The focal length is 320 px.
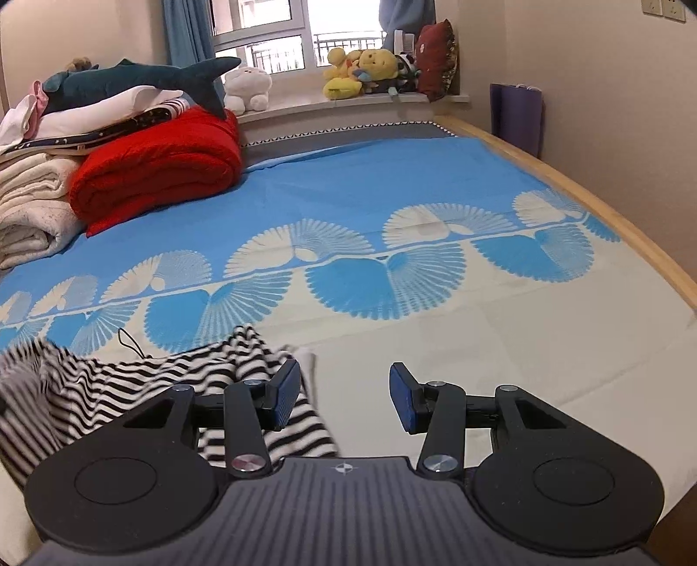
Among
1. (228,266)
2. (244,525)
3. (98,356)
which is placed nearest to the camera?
(244,525)

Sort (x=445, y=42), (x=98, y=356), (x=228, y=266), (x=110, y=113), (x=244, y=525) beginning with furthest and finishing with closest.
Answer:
(x=445, y=42)
(x=110, y=113)
(x=228, y=266)
(x=98, y=356)
(x=244, y=525)

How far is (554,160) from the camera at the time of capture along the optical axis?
3.443ft

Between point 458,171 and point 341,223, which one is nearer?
point 341,223

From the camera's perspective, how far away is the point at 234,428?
6.9cm

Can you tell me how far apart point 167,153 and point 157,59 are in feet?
3.782

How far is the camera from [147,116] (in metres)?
0.783

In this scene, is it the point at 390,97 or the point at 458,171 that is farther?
the point at 390,97

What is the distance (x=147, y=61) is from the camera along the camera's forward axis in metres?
1.149

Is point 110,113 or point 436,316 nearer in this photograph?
point 436,316

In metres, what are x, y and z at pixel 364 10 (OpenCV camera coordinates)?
(0.139, -1.810, 1.527)

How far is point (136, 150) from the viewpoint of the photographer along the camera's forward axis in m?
0.729

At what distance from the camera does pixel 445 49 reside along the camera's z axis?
3.532 feet

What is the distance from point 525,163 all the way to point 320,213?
0.604 meters

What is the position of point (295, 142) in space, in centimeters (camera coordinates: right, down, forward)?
(-18.9, -58.6, 118.9)

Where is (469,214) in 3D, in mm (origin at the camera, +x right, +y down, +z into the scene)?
(265, -162, 641)

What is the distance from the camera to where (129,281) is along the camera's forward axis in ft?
1.976

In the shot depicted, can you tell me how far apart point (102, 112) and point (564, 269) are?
1.296 meters

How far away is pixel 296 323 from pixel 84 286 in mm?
589

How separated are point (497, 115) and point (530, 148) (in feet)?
0.631

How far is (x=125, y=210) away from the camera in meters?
0.844

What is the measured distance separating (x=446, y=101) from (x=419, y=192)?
2.795 ft

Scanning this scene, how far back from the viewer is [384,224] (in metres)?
0.643
